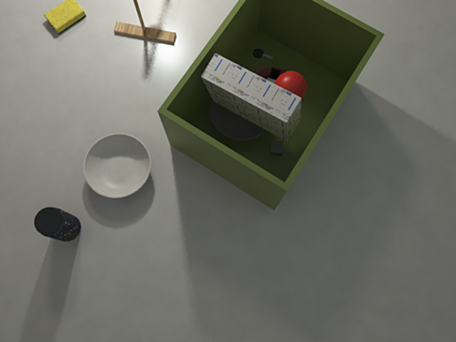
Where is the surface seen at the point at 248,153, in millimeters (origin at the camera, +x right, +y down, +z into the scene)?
(50, -43, 1089)

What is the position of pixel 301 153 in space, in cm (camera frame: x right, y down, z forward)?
(17.9, -4.3, 109.1)

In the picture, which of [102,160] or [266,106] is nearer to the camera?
[266,106]

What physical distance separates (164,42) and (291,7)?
13.67 inches

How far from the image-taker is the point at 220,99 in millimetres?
1009

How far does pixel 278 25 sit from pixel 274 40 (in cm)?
7.0

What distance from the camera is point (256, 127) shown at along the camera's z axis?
107.3 cm

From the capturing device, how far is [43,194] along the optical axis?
106.2 cm

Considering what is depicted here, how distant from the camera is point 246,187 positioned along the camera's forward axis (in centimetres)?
100.9

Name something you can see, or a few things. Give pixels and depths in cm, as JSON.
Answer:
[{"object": "jar", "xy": [57, 224], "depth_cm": 91.9}, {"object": "box", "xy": [252, 97], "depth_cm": 89.4}]

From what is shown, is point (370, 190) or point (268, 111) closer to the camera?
point (268, 111)

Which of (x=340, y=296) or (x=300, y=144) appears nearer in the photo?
(x=340, y=296)

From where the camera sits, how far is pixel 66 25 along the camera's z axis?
1158mm

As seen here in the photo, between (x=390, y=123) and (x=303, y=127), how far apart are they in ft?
0.73

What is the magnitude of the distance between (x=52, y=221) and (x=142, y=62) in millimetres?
473

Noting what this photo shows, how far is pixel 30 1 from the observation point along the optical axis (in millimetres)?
1193

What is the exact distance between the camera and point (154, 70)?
3.759ft

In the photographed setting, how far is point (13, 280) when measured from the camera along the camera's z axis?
3.317 ft
